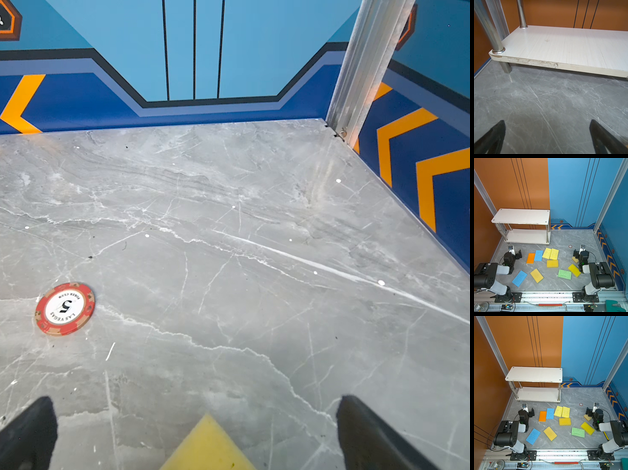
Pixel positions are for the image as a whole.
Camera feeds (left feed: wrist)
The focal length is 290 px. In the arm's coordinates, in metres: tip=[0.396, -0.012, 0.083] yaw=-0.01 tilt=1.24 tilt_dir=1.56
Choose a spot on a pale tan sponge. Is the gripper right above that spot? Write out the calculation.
Pale tan sponge: at (208, 468)
Where the gripper would land: (192, 448)
Offset right in the picture: about 0.007 m
Offset up in the picture: about -0.007 m
Picture right, in the arm's axes = (cos(yaw), sin(yaw)) = (cos(-0.01), sin(-0.01)) = (1.000, -0.010)
Picture up, in the arm's axes = (-sin(yaw), cos(yaw)) = (0.010, 1.000)
Move = offset right * picture right + offset up * picture up = 0.007 * (1.000, -0.010) + (-0.007) * (0.010, 1.000) = (0.007, -0.007) m
Target = tip + move = (0.396, -0.012) + (0.007, -0.007) = (0.403, -0.019) m
Distance to move = sqrt(0.007^2 + (-0.007)^2) = 0.010 m
Lined up (within 0.02 m)? 0.010 < 0.02, so yes
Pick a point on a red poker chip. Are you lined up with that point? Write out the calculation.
Red poker chip: at (65, 308)
Where the gripper would land: (192, 448)
Offset right in the picture: about -0.089 m
Offset up in the picture: about 0.083 m
Picture right, in the arm's axes = (cos(yaw), sin(yaw)) = (cos(-0.01), sin(-0.01)) = (1.000, -0.010)
Picture up, in the arm's axes = (-sin(yaw), cos(yaw)) = (0.010, 1.000)
Move = offset right * picture right + offset up * picture up = -0.089 * (1.000, -0.010) + 0.083 * (0.010, 1.000) = (-0.088, 0.084) m
Target = tip + move = (0.396, -0.012) + (-0.088, 0.084) = (0.308, 0.072) m
Distance to move = sqrt((-0.088)^2 + 0.084^2) = 0.122 m
Lined up (within 0.02 m)? 0.122 >= 0.02, so no
